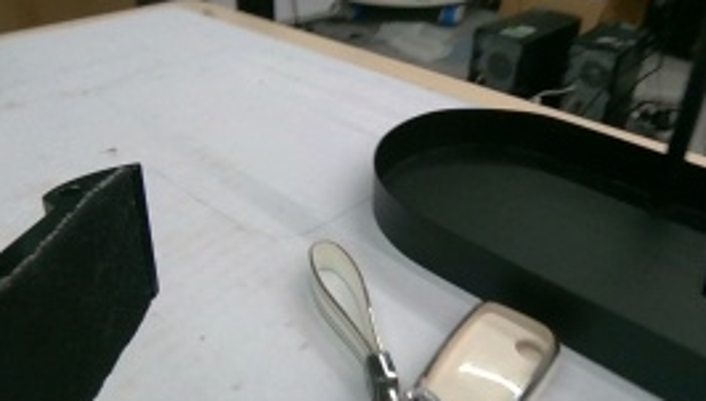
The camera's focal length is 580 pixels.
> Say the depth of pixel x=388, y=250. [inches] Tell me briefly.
Roughly 12.1 inches from the viewpoint.
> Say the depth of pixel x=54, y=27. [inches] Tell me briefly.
Roughly 24.9 inches from the viewpoint.
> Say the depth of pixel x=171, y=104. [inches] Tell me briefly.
Roughly 17.9 inches from the viewpoint.
